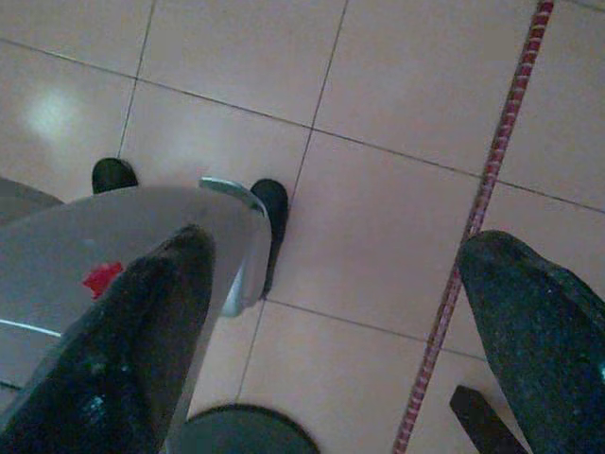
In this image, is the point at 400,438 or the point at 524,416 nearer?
the point at 524,416

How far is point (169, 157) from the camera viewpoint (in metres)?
0.632

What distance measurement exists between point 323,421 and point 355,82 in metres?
0.596

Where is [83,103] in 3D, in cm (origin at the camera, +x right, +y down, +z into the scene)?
(-35.5, -18.9, 61.5)

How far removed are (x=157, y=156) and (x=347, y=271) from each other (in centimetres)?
37.6

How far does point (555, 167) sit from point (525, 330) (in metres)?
0.677

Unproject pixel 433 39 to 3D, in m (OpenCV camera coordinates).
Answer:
(0.210, -0.287, 0.601)

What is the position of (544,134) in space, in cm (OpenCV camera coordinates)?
(39.9, -13.9, 61.9)

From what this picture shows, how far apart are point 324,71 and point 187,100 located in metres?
0.227

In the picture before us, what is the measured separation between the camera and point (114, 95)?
614mm

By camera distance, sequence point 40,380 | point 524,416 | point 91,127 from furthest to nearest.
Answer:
point 91,127, point 524,416, point 40,380

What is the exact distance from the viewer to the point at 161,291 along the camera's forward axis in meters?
0.070

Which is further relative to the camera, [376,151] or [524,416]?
[376,151]

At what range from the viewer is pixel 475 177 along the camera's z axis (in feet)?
2.077

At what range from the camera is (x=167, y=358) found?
73 mm

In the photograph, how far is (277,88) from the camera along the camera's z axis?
1.998ft

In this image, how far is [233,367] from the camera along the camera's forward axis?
2.227ft

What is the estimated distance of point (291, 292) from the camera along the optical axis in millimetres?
662

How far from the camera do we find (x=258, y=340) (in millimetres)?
672

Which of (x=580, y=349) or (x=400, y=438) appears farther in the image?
(x=400, y=438)

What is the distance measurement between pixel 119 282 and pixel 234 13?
0.623m

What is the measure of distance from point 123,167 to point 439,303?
0.585 m

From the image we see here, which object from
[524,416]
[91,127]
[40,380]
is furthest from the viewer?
[91,127]
